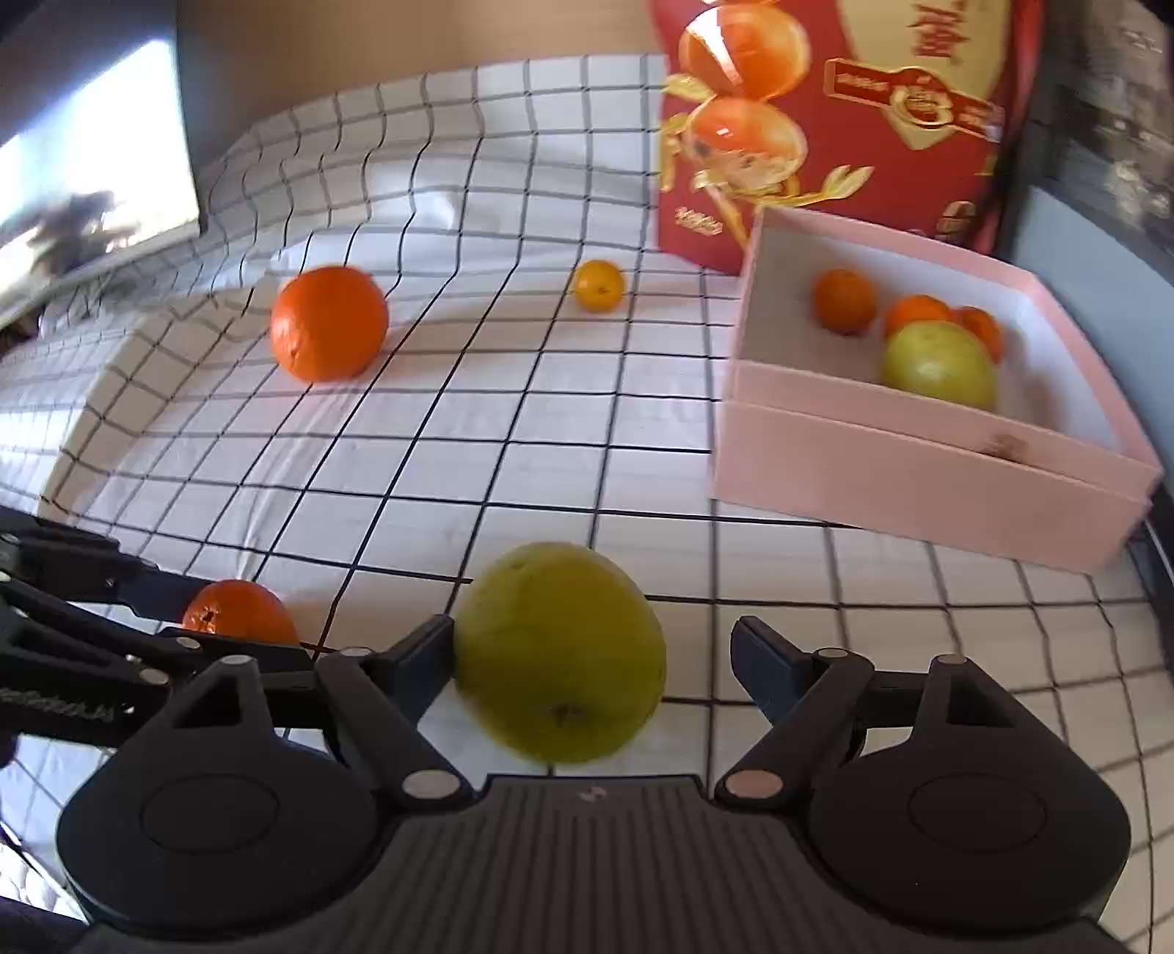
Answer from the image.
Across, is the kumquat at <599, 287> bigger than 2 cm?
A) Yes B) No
A
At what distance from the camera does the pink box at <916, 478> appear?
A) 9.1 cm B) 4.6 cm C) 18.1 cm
C
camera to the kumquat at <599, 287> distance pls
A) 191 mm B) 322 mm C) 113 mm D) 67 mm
B
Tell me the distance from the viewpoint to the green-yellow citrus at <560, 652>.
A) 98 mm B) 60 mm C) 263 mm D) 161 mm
A
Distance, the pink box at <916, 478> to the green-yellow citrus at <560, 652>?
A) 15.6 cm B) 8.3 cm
A
